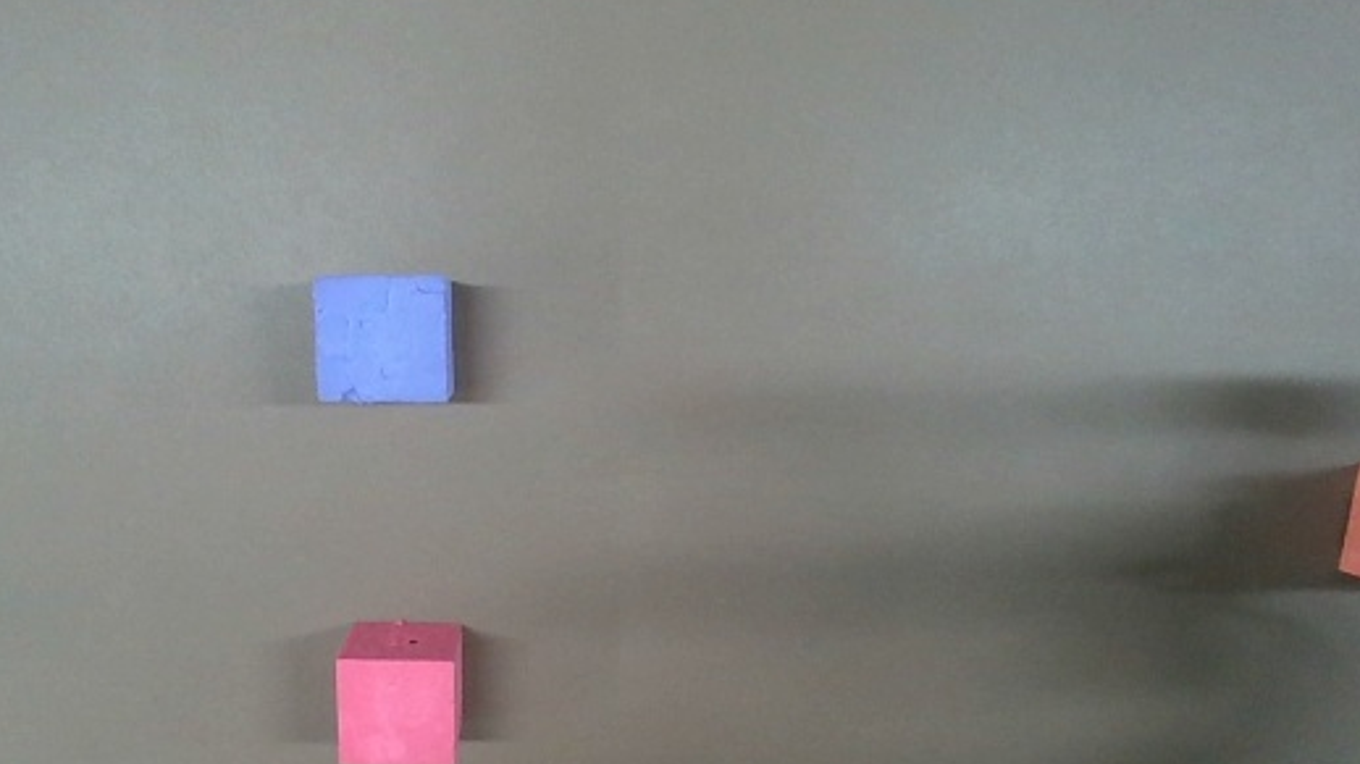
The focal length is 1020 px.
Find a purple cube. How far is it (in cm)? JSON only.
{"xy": [384, 342], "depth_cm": 47.9}
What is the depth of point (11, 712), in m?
0.57
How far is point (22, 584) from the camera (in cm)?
55.7
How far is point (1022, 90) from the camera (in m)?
0.52
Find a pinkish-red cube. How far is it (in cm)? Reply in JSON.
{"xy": [400, 699], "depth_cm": 51.5}
